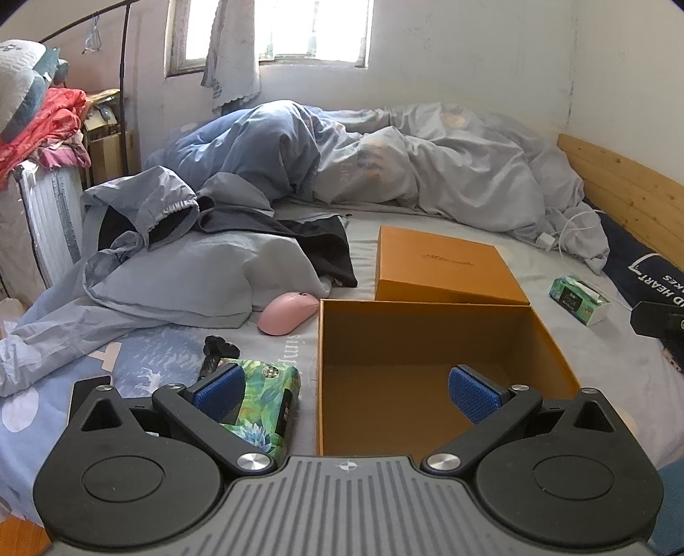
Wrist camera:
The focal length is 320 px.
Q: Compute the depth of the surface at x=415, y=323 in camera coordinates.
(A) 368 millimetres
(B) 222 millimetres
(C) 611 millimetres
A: A
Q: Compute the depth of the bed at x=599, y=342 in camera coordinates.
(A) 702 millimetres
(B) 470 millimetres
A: B
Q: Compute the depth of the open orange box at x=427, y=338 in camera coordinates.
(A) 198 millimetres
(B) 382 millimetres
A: B
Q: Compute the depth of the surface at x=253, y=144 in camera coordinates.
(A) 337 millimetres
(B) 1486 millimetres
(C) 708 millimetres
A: C
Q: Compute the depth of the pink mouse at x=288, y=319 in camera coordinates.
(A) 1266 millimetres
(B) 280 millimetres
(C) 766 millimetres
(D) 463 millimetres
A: D
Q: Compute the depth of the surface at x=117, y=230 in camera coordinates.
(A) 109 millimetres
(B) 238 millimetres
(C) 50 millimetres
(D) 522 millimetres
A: D
